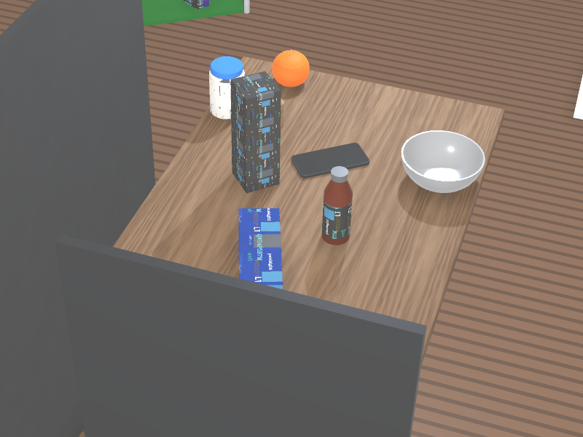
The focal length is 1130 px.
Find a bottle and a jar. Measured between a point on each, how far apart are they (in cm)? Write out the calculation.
Bottle: at (337, 207), depth: about 197.4 cm
Jar: at (221, 84), depth: about 225.2 cm
Offset across the image: about 33.0 cm
Depth offset = 225.2 - 197.4 = 27.8 cm
Total distance = sqrt(offset across the image^2 + depth offset^2) = sqrt(33.0^2 + 27.8^2) = 43.1 cm
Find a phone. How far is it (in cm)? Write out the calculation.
Pixel: (329, 159)
Edges: (295, 167), (364, 153)
Size in pixels = sqrt((364 - 295)^2 + (167 - 153)^2) = 70 px
Physical size: about 14.4 cm
Distance = focal length * physical size / size in pixels = 1130 * 14.4 / 70 = 232.5 cm
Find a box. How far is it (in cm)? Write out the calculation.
Pixel: (256, 131)
Edges: (232, 132), (280, 131)
Size in pixels = sqrt((280 - 232)^2 + (132 - 131)^2) = 48 px
Physical size: about 9.2 cm
Distance = focal length * physical size / size in pixels = 1130 * 9.2 / 48 = 216.6 cm
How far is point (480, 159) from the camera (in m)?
2.155
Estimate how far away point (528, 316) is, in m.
3.075
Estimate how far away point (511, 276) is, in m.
3.193
